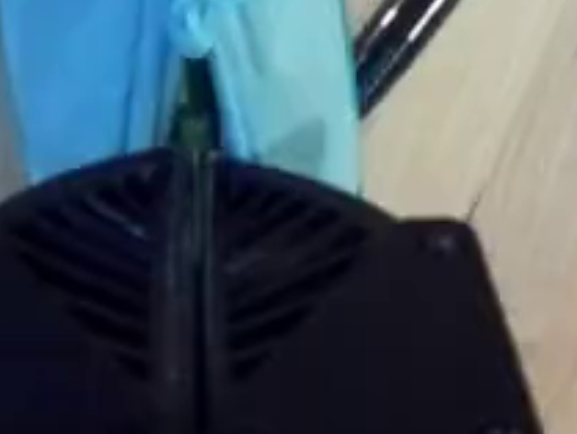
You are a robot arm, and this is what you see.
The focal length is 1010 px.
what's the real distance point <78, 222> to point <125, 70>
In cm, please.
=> approx 6.7 centimeters
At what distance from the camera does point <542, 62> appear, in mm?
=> Looks like 325 millimeters.
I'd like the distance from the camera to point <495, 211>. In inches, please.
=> The depth is 13.5 inches.
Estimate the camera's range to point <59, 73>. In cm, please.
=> Around 22.3 centimeters.
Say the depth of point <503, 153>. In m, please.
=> I'd say 0.334 meters.
